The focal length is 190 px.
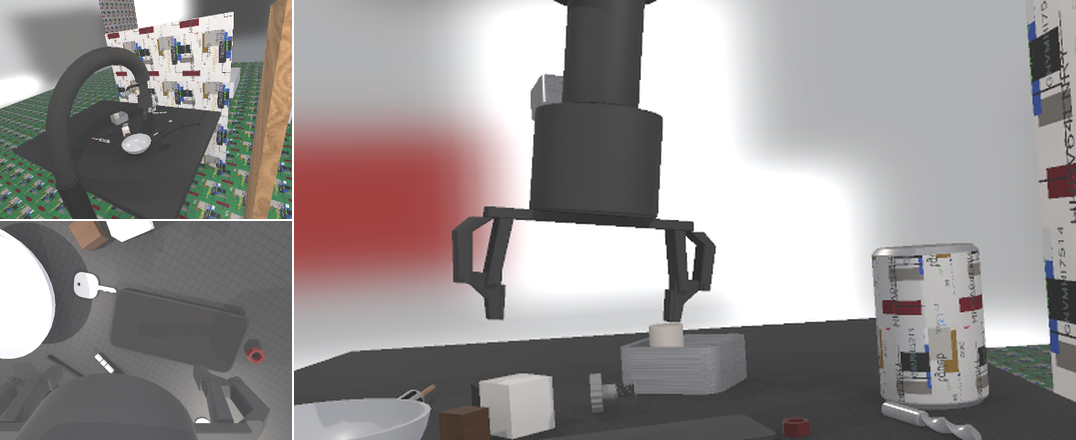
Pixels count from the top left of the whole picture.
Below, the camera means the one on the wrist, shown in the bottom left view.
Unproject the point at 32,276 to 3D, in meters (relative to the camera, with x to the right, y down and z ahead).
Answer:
(-0.130, -0.062, 0.214)

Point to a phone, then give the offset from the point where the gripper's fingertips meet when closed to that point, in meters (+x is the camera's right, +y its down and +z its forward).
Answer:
[177,330], offset (0.049, -0.031, 0.063)

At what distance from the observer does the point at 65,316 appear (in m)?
0.229

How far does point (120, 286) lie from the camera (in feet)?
0.687

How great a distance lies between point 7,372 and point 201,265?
0.291 meters

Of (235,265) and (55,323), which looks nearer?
(235,265)

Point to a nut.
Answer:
(257, 358)

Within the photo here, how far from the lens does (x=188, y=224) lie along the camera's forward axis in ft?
0.600

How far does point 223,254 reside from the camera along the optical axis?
0.187 metres

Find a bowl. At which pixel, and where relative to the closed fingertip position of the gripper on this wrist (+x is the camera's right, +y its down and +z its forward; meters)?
[22,299], offset (-0.133, -0.067, 0.080)

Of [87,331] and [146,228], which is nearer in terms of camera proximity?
[146,228]

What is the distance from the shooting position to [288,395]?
224mm

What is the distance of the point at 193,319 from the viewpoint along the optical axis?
0.664 feet

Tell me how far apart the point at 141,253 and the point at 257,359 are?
6.78 inches

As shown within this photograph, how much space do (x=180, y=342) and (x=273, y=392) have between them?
0.425ft

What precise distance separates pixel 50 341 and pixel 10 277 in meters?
0.087

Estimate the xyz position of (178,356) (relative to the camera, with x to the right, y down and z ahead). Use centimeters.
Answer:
(3.8, 3.1, 21.8)

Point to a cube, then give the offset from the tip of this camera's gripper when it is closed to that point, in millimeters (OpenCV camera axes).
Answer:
(88, 234), offset (-39, -120, 31)

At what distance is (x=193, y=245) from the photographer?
0.617 feet

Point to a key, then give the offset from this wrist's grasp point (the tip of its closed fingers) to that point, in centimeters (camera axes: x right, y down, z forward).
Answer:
(88, 286), offset (-5.0, -8.0, 6.6)

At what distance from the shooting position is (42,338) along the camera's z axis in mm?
196
